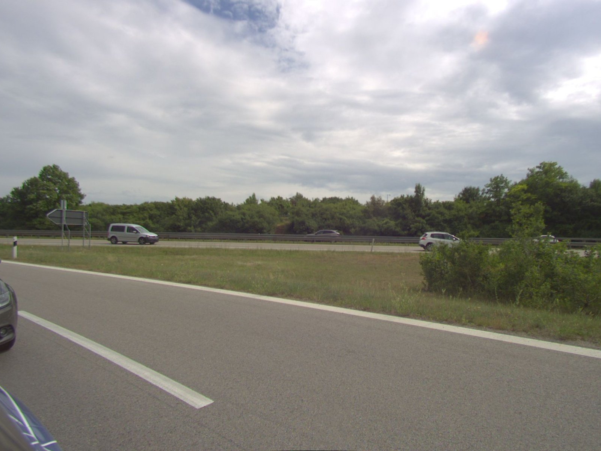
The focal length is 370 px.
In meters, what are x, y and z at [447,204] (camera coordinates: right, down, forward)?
(24.34, -3.41, 60.81)

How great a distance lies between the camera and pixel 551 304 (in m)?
10.9

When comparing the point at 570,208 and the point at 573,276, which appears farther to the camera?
the point at 570,208

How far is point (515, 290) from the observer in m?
11.8

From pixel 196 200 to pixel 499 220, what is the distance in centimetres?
4911

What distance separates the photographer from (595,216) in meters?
52.8

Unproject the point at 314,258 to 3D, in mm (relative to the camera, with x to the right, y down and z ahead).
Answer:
(966, 2114, 24455)

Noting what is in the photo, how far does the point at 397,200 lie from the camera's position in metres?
60.6

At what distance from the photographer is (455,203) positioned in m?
60.8

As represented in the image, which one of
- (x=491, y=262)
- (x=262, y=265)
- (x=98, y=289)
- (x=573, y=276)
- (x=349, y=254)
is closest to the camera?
(x=98, y=289)

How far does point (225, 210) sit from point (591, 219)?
57.4 metres

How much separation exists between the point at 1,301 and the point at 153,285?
227 inches

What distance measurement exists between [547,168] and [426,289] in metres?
52.5

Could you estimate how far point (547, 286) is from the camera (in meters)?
10.8

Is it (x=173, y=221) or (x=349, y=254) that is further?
(x=173, y=221)

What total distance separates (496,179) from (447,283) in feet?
171

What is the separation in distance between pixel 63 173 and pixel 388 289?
241 ft

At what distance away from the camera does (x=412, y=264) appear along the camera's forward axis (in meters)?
22.7

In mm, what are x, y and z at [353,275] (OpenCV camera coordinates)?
(2664, 2420, 18695)

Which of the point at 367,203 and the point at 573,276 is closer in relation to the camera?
the point at 573,276

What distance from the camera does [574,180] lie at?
56.7 metres

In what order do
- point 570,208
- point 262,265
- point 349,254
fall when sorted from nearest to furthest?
point 262,265 → point 349,254 → point 570,208

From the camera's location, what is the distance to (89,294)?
8.79 metres
